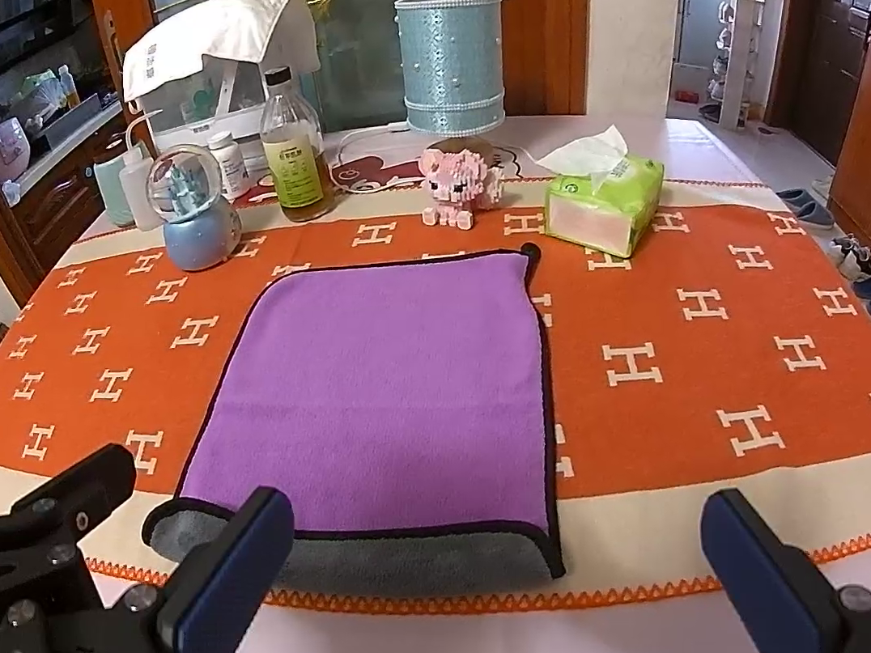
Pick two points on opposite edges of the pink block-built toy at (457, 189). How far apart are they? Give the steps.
True size ≈ 8.6 cm
Edge pixels: (427, 189), (501, 189)
Size in pixels = 501 - 427 = 74 px
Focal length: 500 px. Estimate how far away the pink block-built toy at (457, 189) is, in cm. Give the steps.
Depth = focal length * true size / size in pixels = 500 * 8.6 / 74 = 58.1 cm
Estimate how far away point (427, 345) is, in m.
0.427
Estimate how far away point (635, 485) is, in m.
0.334
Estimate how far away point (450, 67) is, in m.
0.534
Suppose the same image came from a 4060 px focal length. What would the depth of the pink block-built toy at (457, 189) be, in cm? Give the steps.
Depth = focal length * true size / size in pixels = 4060 * 8.6 / 74 = 471.8 cm
